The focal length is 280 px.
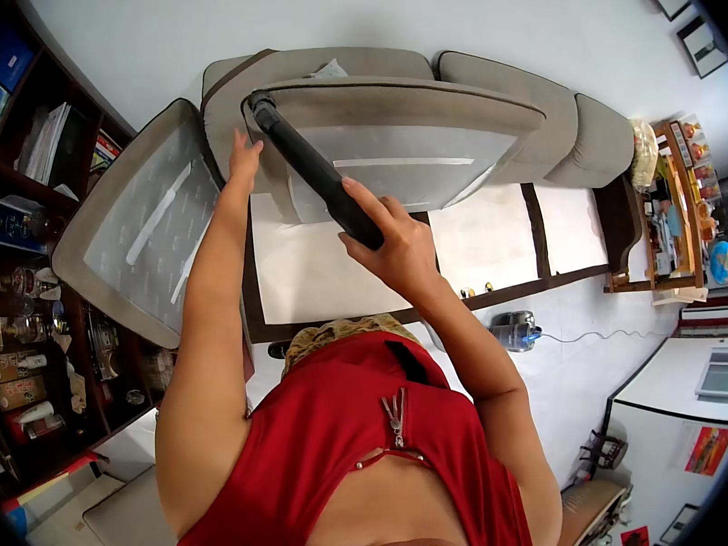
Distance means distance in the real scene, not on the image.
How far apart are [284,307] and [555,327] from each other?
1.826 m

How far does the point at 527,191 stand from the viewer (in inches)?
55.98

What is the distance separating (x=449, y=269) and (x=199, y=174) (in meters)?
1.203

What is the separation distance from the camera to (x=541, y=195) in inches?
55.84

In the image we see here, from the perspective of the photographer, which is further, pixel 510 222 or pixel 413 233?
pixel 510 222

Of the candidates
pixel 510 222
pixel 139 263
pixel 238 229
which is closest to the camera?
pixel 238 229

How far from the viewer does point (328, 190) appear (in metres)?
0.293

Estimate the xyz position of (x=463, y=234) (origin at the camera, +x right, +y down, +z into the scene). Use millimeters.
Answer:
(510, -189, 1355)

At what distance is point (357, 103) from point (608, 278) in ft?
8.310

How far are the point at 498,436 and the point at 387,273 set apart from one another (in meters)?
0.258

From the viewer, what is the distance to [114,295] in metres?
0.617

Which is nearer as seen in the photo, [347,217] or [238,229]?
[347,217]

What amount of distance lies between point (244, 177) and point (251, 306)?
0.777 meters

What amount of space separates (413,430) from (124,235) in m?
0.934

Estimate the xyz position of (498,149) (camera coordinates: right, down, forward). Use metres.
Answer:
(0.396, -0.352, 0.686)

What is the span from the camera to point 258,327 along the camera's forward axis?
1106 mm

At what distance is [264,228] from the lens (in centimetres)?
115.2

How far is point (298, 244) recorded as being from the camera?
117.3 cm

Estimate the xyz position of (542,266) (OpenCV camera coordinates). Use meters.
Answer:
(1.041, -0.024, 1.385)

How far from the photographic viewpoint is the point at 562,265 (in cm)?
139.8

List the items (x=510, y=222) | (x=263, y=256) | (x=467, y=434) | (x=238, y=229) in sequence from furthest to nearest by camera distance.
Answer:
(x=510, y=222), (x=263, y=256), (x=238, y=229), (x=467, y=434)

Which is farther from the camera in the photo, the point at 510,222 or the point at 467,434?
the point at 510,222

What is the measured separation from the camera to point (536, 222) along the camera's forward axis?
1.409m
